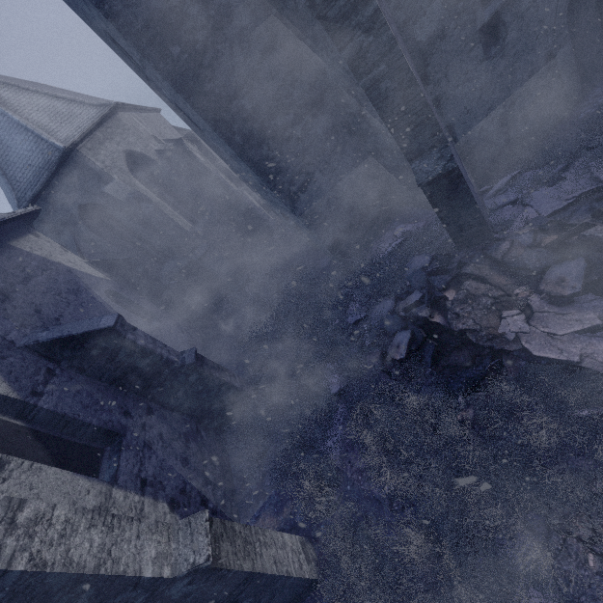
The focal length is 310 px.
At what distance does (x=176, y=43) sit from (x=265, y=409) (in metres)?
7.80

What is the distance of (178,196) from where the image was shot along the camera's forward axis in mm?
13389

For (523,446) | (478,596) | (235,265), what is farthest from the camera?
(235,265)

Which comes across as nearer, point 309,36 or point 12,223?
point 309,36

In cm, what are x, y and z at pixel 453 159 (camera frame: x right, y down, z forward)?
(228, -212, 465)

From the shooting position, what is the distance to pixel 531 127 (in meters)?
6.46

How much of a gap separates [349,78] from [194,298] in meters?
10.3

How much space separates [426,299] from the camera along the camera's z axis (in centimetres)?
540

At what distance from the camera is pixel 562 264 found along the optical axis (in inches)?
170

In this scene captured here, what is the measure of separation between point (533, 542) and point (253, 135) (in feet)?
26.2

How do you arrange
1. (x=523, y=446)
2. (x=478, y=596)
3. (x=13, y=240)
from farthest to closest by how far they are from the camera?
1. (x=13, y=240)
2. (x=523, y=446)
3. (x=478, y=596)

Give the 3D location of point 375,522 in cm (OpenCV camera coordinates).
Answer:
(111, 330, 458)

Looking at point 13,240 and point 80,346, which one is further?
point 13,240

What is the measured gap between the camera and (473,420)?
4287mm

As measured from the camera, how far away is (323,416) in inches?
240

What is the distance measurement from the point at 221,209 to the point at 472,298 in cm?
1207

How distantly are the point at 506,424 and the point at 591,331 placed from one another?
1.55 metres

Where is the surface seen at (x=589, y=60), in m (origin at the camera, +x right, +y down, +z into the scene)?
(5.82, -4.88, 6.32)

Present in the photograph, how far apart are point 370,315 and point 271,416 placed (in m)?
3.15

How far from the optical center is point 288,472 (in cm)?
606

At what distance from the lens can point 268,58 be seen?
647 centimetres

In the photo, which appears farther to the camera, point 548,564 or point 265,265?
point 265,265

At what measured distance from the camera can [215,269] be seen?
1249 cm
